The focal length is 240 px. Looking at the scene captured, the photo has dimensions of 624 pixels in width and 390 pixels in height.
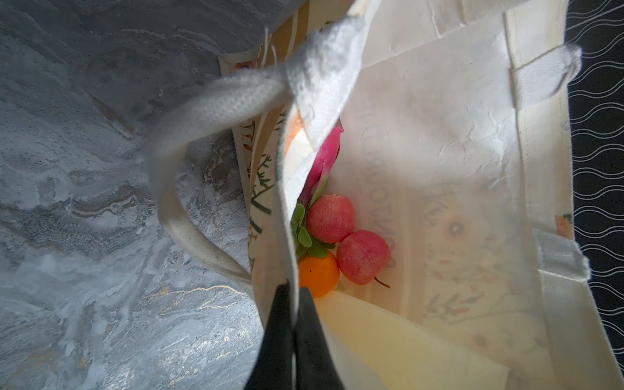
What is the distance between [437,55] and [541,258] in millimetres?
198

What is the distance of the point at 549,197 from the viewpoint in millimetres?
222

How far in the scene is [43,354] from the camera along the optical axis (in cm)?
19.5

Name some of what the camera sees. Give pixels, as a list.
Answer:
- white strap handle (223, 102)
- dragon fruit (327, 150)

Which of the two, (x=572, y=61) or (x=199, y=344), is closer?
(x=572, y=61)

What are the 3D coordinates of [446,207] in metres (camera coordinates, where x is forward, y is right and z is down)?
(0.276, 0.150, 0.013)

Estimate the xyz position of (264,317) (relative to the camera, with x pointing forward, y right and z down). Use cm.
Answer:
(9.8, -2.0, 4.7)

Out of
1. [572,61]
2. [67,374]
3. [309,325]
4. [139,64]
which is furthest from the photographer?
[139,64]

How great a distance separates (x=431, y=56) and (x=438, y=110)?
0.160 feet

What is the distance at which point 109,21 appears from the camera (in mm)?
246

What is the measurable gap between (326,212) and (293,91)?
22.2cm

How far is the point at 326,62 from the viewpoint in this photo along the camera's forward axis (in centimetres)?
6.8

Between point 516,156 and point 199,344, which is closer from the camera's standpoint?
point 516,156

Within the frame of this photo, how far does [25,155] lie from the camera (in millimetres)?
198

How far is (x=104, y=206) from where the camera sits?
22.8cm

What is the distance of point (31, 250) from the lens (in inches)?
7.70

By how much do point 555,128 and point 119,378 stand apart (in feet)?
1.448

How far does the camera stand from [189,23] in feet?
0.964
